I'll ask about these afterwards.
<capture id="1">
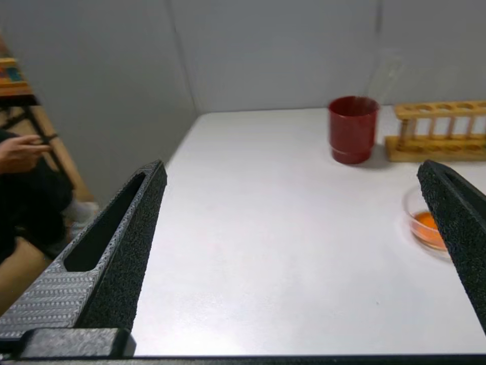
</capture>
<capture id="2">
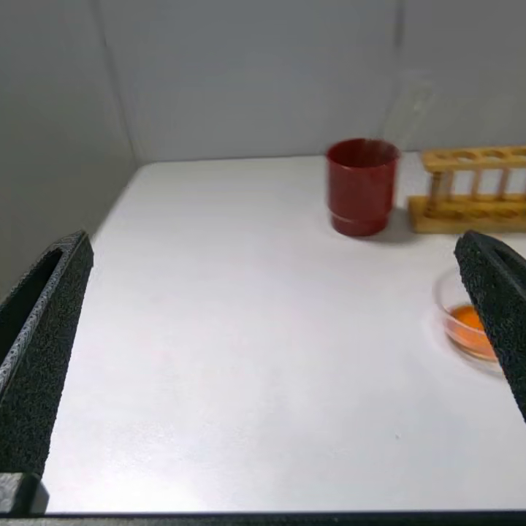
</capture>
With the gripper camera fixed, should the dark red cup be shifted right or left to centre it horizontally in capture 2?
left
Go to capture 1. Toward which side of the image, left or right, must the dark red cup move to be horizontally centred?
left
